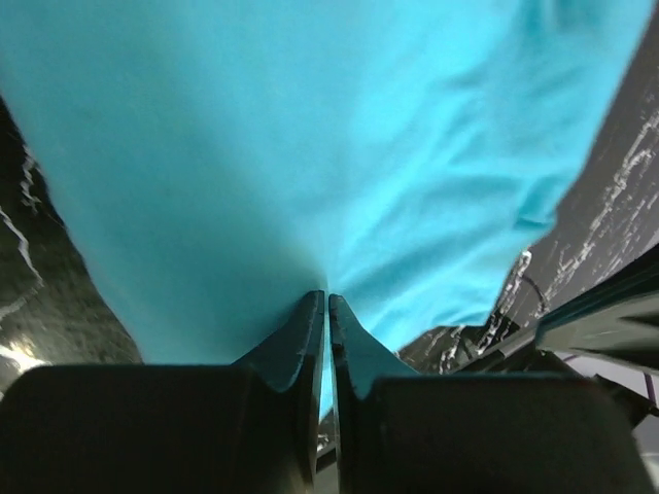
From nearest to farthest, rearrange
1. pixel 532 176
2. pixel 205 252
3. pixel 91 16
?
pixel 91 16, pixel 205 252, pixel 532 176

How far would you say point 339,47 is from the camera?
12.0 cm

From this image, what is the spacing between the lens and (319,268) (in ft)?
0.524

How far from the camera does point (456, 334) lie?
36.0cm

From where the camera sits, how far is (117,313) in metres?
0.135

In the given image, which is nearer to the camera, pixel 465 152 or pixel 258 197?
pixel 258 197

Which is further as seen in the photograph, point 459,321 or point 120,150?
point 459,321

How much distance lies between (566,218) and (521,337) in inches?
7.80

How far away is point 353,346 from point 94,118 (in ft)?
0.277

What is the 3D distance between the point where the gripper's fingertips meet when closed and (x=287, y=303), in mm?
17

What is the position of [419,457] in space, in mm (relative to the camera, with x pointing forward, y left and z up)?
(30, -7, -16)

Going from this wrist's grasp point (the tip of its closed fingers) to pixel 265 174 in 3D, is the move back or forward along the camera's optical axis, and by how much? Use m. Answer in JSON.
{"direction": "back", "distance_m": 0.018}

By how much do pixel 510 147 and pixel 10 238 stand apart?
0.622ft

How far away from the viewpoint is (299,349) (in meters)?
0.090

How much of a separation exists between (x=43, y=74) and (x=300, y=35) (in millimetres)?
64

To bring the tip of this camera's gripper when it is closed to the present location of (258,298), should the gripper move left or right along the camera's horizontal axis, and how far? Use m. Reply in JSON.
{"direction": "left", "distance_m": 0.025}

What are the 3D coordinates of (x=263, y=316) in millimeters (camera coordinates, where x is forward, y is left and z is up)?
(154, 26, -25)

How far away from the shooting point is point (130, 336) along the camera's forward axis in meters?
0.142

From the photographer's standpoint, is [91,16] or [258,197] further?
[258,197]

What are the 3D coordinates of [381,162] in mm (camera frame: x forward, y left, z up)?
(151, -19, 33)

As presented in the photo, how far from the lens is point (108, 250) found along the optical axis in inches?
4.73

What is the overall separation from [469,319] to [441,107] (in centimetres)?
15.3

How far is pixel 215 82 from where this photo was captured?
107mm

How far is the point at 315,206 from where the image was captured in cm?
14.7

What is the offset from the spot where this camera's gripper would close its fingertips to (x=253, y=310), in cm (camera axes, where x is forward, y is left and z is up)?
(0.2, 2.7, -0.3)

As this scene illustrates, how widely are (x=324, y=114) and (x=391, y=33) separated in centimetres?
3.3

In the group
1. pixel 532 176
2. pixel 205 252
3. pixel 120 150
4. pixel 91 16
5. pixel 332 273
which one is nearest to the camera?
pixel 91 16
